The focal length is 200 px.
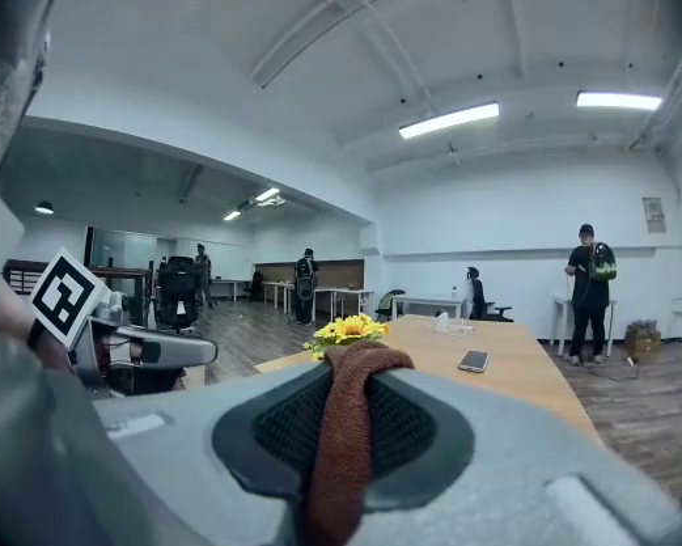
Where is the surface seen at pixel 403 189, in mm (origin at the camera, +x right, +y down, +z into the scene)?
(1261, -1686, 3659)

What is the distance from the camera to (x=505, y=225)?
250.4 centimetres

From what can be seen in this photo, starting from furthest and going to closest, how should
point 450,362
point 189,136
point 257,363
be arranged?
point 257,363 → point 189,136 → point 450,362

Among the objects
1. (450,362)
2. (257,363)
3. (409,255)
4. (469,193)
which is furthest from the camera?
(409,255)

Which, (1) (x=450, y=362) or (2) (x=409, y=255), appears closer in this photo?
(1) (x=450, y=362)

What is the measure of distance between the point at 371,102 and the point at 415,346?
3.102 metres

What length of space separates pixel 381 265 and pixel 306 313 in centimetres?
182.4

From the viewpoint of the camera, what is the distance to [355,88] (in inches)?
79.31

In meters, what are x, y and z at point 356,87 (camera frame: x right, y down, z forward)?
(0.184, -2.448, 1.991)

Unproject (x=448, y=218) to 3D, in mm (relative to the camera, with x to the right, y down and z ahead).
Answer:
(1893, -963, 3131)

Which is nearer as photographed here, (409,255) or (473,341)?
(473,341)

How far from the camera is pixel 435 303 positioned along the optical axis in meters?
2.522

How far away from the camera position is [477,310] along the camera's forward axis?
93.14 inches

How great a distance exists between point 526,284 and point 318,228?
15.627 ft

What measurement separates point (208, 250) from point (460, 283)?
6669 mm

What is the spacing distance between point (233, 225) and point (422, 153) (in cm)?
595.8

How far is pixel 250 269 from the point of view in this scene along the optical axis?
21.279 ft

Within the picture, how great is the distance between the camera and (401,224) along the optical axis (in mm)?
3718

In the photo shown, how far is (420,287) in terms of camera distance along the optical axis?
354.8cm

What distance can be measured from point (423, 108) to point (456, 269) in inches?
103.29

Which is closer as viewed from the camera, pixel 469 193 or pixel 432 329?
pixel 432 329

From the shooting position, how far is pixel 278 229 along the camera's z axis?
254.42 inches

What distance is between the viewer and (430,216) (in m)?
3.343
